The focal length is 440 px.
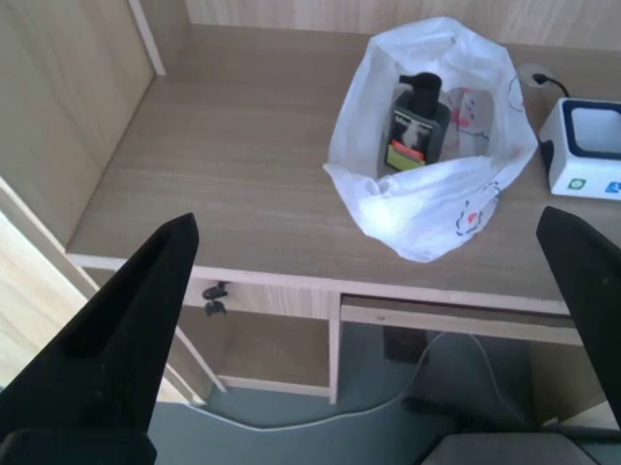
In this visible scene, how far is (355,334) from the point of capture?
1186 millimetres

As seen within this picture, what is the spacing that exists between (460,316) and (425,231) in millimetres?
171

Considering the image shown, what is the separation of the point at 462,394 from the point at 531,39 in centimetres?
79.1

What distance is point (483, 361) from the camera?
1.122m

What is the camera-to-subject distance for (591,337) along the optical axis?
0.102 meters

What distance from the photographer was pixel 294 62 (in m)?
0.716

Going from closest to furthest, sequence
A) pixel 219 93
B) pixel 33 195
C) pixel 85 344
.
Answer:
1. pixel 85 344
2. pixel 33 195
3. pixel 219 93

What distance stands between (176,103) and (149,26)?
0.351ft

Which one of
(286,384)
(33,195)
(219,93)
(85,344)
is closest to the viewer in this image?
(85,344)

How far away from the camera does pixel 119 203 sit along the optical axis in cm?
55.5

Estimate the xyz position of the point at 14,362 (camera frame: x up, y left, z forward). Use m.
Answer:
(-0.251, 0.568, 0.869)

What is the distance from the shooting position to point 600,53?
2.362 ft

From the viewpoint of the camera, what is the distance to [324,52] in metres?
0.732

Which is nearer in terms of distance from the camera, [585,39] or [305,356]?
[585,39]

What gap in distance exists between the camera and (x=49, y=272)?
526 millimetres

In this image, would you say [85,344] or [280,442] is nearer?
[85,344]

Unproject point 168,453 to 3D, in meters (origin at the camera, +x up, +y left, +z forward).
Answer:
(-0.508, 0.325, 1.024)

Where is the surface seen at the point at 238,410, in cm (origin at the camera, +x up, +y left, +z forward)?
(-42.8, 17.1, 107.1)

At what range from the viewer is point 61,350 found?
0.273 feet

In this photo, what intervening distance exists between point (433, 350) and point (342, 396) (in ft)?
0.866

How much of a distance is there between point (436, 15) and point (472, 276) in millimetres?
447

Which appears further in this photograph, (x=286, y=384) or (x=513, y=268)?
(x=286, y=384)

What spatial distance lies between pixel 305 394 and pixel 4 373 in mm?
648
